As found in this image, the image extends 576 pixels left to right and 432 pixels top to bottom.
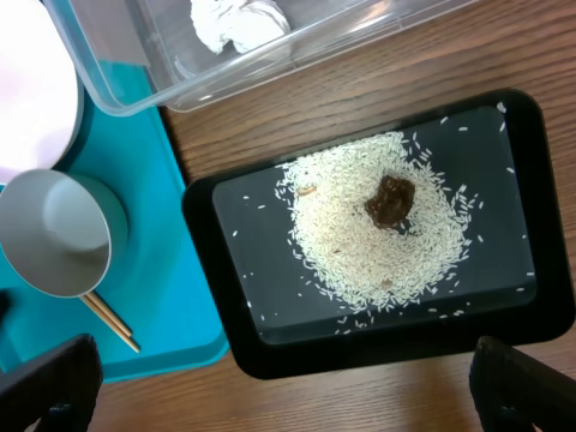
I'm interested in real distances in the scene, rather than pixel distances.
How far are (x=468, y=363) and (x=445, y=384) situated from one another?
3.0cm

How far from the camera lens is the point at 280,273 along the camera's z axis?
0.36 meters

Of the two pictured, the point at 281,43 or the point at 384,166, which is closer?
the point at 281,43

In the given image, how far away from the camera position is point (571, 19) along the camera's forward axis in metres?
0.27

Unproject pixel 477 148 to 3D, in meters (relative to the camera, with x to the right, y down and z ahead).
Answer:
(0.145, -0.052, 0.299)

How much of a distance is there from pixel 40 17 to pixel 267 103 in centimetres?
21.7

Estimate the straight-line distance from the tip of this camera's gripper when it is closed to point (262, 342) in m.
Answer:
0.30

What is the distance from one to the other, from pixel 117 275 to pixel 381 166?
282 millimetres

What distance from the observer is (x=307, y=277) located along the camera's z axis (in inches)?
13.89

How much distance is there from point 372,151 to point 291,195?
0.253 feet

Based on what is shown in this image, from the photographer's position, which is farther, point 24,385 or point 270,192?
point 270,192

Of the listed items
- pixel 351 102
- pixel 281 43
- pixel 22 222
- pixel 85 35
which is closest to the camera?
pixel 281 43

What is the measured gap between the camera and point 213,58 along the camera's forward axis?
12.61 inches

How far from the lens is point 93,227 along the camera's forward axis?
1.262ft

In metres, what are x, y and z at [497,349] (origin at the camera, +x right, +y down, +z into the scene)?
(0.046, 0.030, 0.086)

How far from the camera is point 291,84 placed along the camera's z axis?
1.045 ft

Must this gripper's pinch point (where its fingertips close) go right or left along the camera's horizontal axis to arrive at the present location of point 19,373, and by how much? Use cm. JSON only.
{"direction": "left", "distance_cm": 4.8}

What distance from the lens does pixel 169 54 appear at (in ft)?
1.07

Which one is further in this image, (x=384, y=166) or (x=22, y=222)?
(x=22, y=222)

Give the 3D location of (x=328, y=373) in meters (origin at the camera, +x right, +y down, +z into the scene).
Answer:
(0.039, 0.151, 0.374)

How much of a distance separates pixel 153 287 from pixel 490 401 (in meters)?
0.35

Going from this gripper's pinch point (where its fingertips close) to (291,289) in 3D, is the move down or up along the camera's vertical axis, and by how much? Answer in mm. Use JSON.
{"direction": "down", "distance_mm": 33}

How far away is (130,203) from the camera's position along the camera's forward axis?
1.225ft

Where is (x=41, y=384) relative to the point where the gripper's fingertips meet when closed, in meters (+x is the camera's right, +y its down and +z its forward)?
(-0.046, -0.002, -0.022)

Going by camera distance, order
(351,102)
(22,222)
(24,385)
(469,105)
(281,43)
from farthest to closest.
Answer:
(22,222)
(351,102)
(469,105)
(281,43)
(24,385)

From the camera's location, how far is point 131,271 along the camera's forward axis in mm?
392

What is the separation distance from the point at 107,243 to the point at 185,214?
115 millimetres
